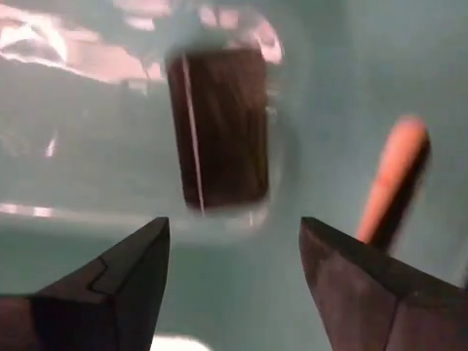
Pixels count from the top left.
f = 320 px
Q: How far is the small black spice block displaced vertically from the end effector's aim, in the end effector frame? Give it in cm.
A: Up: 4.9 centimetres.
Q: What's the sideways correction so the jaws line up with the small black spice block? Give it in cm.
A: Left: 0.7 centimetres.
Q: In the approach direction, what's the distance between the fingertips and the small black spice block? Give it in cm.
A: 6.7 centimetres.
